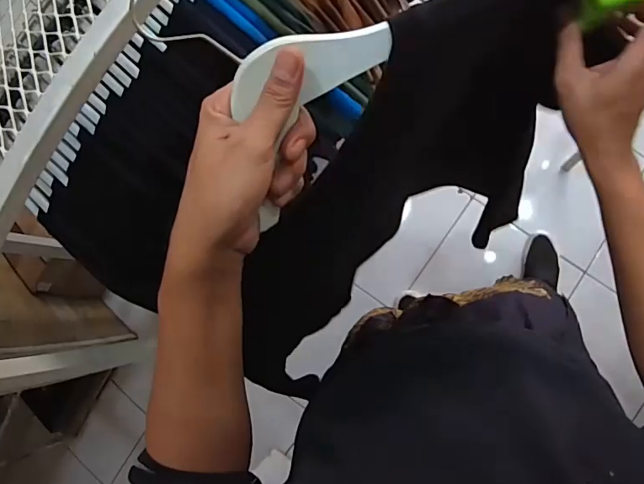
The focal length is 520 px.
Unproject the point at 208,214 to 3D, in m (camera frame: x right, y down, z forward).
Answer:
(-0.067, -0.014, 0.303)

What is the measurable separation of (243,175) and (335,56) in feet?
0.300

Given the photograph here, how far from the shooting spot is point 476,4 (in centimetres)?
31.6

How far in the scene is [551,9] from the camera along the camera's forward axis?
0.356 metres

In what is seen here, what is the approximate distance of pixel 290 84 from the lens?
29.2 cm

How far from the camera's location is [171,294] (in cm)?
33.0

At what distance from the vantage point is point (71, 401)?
1417 millimetres

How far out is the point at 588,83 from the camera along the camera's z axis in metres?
0.355

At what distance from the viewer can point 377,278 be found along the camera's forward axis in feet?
4.846

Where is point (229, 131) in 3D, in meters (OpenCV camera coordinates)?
(-0.055, -0.062, 0.295)

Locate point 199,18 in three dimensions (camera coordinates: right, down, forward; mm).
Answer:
(-183, -302, 671)

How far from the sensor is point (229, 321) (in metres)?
0.355

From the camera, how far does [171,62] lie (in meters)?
0.666

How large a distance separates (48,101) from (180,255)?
29.0 cm
